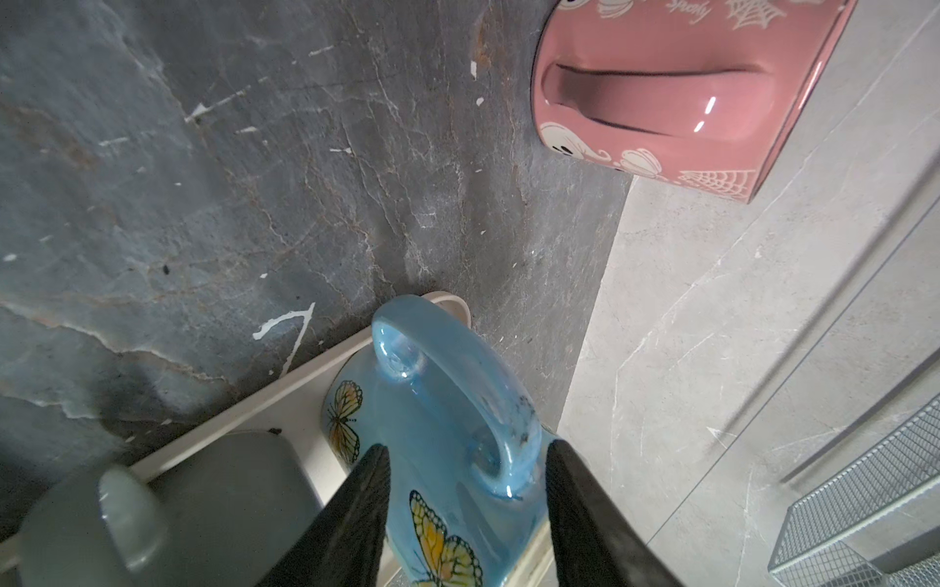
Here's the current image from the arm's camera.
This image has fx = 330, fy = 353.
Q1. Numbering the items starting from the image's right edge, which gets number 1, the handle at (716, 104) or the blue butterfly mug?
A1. the handle

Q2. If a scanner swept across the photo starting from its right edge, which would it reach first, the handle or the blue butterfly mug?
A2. the handle

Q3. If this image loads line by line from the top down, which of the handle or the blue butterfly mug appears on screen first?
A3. the handle

